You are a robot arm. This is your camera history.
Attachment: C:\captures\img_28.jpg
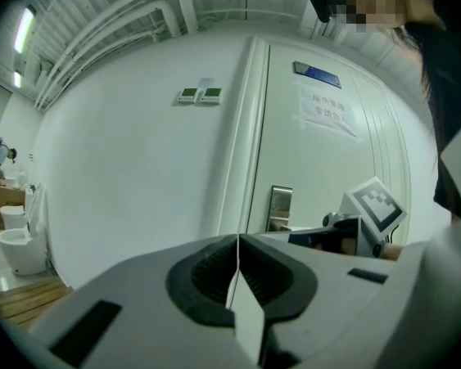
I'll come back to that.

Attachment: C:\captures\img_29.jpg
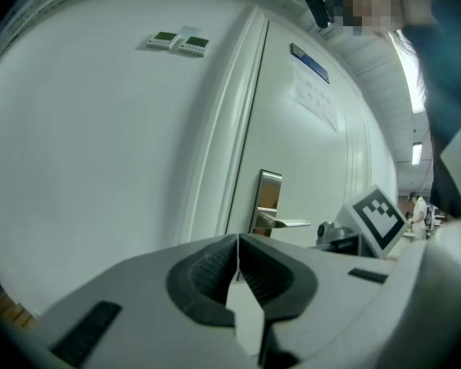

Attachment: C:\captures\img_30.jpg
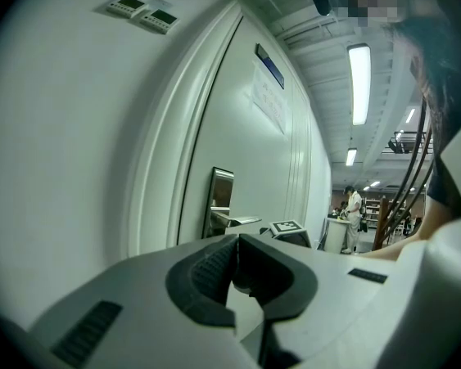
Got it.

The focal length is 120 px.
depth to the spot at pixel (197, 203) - 28.7 centimeters
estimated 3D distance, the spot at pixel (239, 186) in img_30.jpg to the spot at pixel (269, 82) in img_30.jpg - 52.4 centimeters
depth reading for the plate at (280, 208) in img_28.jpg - 37.9 centimeters
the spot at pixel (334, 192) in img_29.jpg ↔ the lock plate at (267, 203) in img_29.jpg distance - 36.9 centimeters
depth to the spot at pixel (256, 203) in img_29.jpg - 31.5 centimeters
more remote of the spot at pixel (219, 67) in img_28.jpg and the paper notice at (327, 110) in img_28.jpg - The spot at pixel (219, 67) in img_28.jpg
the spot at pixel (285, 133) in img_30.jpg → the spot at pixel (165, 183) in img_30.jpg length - 63.1 centimeters
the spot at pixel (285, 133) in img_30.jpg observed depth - 60.0 centimeters
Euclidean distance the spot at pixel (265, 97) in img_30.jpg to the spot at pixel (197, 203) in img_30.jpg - 50.8 centimeters
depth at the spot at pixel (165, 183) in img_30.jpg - 22.5 centimeters
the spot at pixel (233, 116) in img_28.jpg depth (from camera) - 42.2 centimeters
